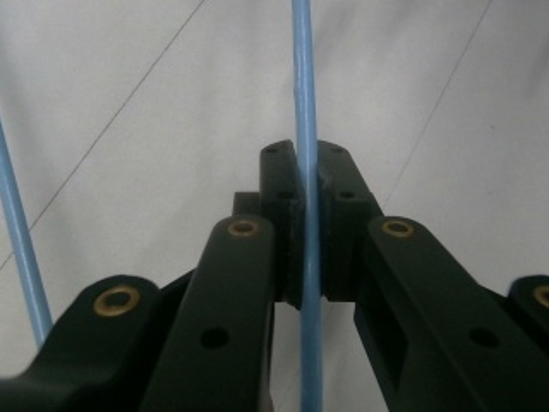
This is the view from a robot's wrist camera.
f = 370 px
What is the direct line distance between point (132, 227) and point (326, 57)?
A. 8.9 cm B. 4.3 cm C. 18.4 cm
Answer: A. 8.9 cm
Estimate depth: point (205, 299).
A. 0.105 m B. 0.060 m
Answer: B. 0.060 m
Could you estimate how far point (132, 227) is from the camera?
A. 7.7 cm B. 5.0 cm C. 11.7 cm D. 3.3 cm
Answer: C. 11.7 cm
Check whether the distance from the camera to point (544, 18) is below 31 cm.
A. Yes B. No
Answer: A. Yes
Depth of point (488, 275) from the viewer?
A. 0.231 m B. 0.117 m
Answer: B. 0.117 m
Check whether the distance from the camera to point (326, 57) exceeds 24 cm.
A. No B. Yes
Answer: A. No
